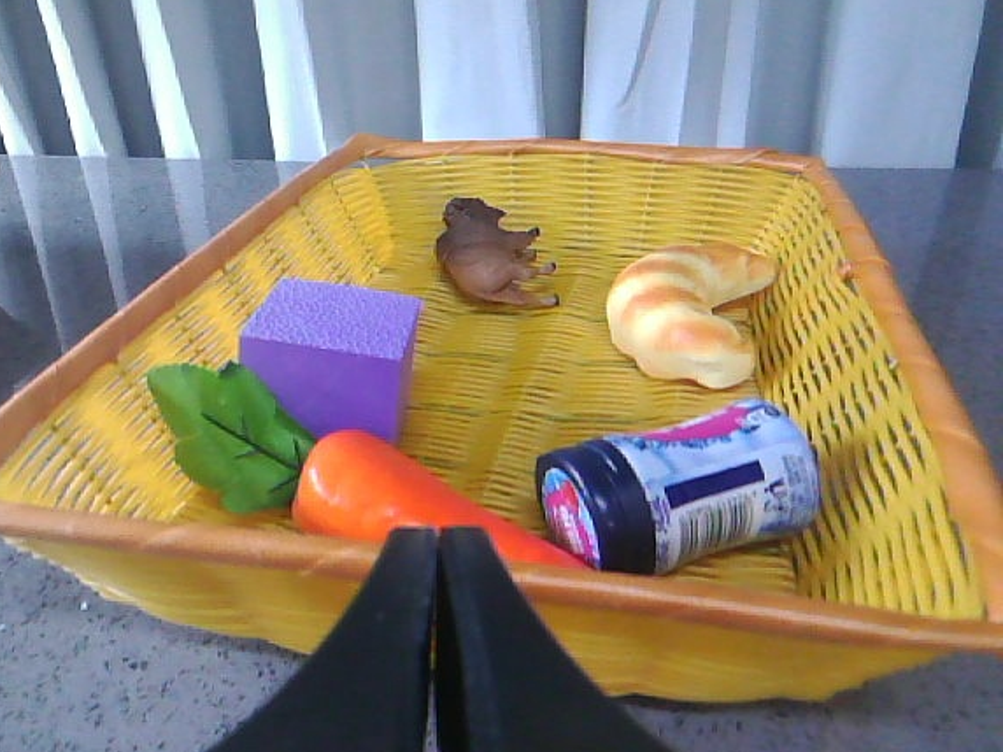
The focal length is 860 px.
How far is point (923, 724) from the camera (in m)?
0.253
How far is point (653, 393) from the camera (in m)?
0.390
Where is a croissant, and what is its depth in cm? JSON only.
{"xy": [661, 298], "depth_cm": 39.5}
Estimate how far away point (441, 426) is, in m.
0.378
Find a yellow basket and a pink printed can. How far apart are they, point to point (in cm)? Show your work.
Yellow basket: at (888, 588), depth ≈ 24.6 cm
Pink printed can: at (642, 503), depth ≈ 26.4 cm
Offset across the image ≈ 6.8 cm
Depth offset = 26.4 - 24.6 = 1.8 cm
Total distance = √(offset across the image² + depth offset²) = √(6.8² + 1.8²) = 7.0 cm
